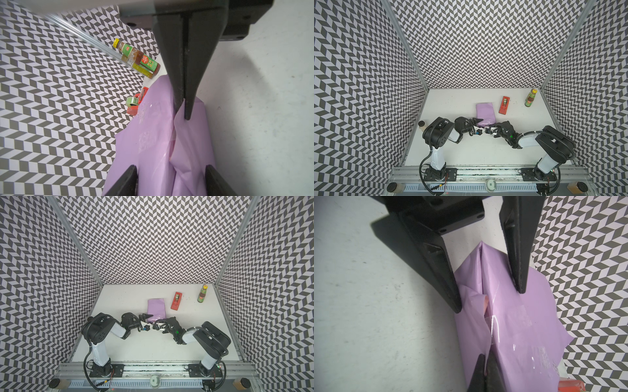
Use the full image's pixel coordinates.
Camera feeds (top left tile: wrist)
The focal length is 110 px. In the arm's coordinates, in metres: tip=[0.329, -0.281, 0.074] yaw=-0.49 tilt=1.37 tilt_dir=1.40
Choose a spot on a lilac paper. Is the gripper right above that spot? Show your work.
Lilac paper: at (153, 135)
Going straight down, the gripper lands at: (166, 167)
Gap right in the image ≈ 0.007 m (as if seen from straight overhead; perspective puts the point's pixel left of the landing spot)
Gap up in the image ≈ 0.019 m
Image right, in the arm's axes = (cos(yaw), sin(yaw)) = (cos(-0.49), sin(-0.49)) = (0.882, -0.471)
Image up, in the arm's axes = (-sin(yaw), cos(yaw)) = (0.471, 0.882)
Move = gap right × image right + gap up × image up = 0.007 × (0.882, -0.471) + 0.019 × (0.471, 0.882) = (0.015, 0.013) m
Target = tip + move = (0.329, -0.281) + (0.015, 0.013) = (0.344, -0.268) m
Length of the move = √(0.015² + 0.013²) = 0.01985 m
Lined up (within 0.02 m)? 0.01985 < 0.02, so yes
